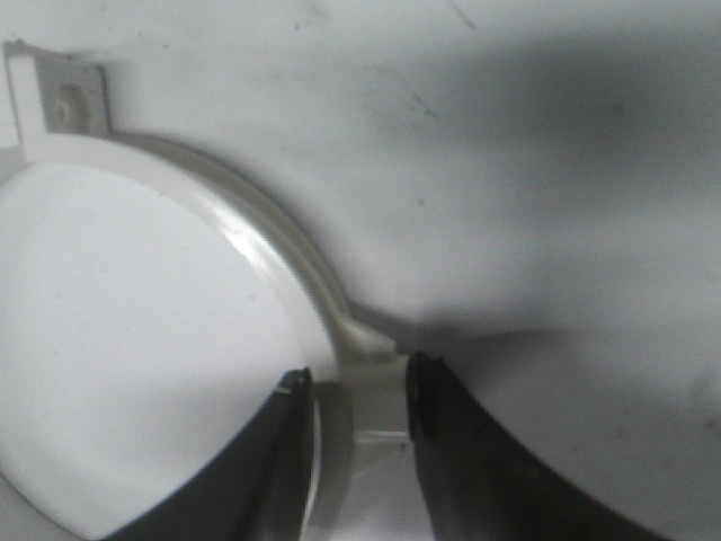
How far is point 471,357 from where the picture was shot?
4.92 inches

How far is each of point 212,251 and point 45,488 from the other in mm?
83

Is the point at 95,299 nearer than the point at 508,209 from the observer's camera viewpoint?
No

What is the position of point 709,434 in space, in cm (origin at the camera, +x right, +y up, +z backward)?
(7.4, -3.7, -11.8)

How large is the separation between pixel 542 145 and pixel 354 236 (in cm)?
4.4

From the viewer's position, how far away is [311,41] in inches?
4.72

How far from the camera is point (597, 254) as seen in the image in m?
0.116

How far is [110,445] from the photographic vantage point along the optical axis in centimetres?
14.6

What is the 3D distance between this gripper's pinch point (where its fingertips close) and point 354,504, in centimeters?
3.5

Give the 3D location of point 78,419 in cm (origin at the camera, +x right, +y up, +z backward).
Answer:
(-7.3, -4.3, -14.7)

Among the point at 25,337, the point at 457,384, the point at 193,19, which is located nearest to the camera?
the point at 457,384

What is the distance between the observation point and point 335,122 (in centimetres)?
12.2

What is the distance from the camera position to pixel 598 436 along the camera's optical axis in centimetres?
12.2

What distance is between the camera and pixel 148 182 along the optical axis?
111 mm

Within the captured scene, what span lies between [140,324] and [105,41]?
0.067 meters

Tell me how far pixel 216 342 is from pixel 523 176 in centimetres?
8.1

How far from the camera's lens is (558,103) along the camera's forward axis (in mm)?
113

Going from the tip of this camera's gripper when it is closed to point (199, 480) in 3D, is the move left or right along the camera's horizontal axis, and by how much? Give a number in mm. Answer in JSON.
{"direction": "left", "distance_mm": 24}

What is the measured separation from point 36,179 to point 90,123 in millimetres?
23

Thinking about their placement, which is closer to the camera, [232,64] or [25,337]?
[232,64]

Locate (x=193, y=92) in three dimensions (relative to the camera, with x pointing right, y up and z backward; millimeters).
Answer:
(-37, 37, -127)

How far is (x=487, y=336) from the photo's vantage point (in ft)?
0.405

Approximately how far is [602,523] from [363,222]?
0.077 m

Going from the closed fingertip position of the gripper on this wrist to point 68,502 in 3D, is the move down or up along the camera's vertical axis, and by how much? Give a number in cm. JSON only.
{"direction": "down", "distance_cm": 3.4}

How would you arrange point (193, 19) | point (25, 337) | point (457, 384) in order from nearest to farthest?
point (457, 384)
point (193, 19)
point (25, 337)

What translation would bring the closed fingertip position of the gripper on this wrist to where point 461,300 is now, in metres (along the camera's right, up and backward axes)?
(0.020, 0.022, -0.007)
